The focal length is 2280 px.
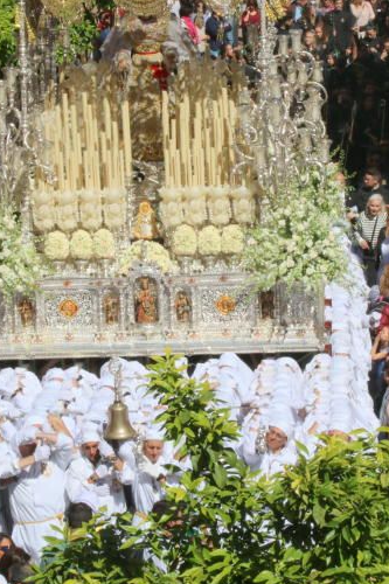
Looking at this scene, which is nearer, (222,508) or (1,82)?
(222,508)

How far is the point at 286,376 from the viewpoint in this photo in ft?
63.3

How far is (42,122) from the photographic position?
2179cm

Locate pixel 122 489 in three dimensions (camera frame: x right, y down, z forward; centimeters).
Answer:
(-56, 153, 1762)

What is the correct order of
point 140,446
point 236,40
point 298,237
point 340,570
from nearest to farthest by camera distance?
point 340,570 → point 140,446 → point 298,237 → point 236,40

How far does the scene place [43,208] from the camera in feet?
70.8

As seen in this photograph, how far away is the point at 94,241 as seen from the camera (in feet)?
70.6

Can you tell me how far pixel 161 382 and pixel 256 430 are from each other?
612 cm

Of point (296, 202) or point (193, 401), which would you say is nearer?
point (193, 401)

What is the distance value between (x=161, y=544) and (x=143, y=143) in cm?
1142

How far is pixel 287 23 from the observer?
3282 centimetres

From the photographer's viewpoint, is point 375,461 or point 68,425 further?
point 68,425

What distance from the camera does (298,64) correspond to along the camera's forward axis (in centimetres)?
2175

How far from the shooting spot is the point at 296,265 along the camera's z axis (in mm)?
20674

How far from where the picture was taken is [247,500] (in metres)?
11.2

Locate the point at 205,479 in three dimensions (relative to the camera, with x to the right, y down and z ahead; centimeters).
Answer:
(5, 94, 1147)

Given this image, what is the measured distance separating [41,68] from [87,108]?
87 cm

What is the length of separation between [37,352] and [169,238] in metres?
1.70

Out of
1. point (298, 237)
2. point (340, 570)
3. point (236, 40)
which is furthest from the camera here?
point (236, 40)

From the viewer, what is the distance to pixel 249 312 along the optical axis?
21.0 meters

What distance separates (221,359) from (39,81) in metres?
4.02

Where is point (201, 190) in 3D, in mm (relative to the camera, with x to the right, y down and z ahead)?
(66, -951, 21441)

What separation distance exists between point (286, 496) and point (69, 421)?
24.1 ft
